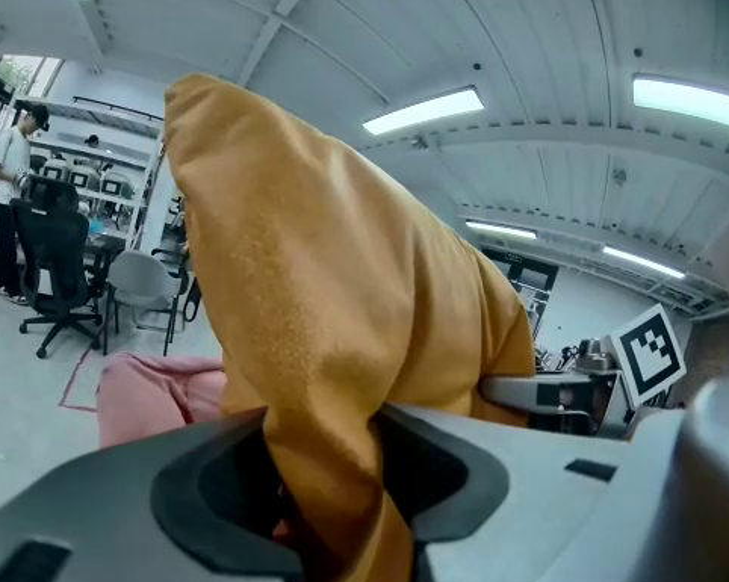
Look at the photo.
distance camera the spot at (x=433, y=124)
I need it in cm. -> ~223.1 cm
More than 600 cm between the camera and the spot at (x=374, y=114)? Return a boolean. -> false
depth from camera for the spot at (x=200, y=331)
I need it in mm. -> ~1871 mm
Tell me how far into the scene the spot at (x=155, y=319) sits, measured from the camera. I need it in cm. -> ~161.4 cm
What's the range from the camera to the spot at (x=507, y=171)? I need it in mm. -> ~2562 mm
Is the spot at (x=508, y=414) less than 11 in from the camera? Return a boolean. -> true
